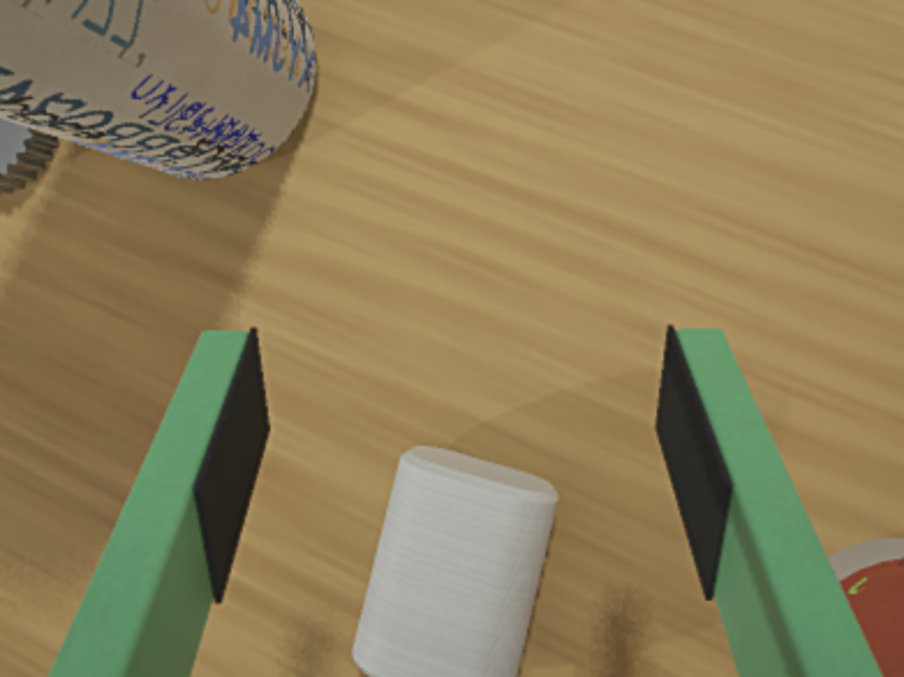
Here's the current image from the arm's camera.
For the next grasp on point column 257, row 666, shift left or shift right?
Answer: left
For the TCP to reach the plug, what translation is needed in the TCP frame? No need to be exact.
Answer: left: 0.00 m, then down: 0.07 m, then forward: 0.02 m
Teleop check — nudging the hand 0.02 m forward, would it still be short of point column 257, row 666? (Y/N)
Answer: Y
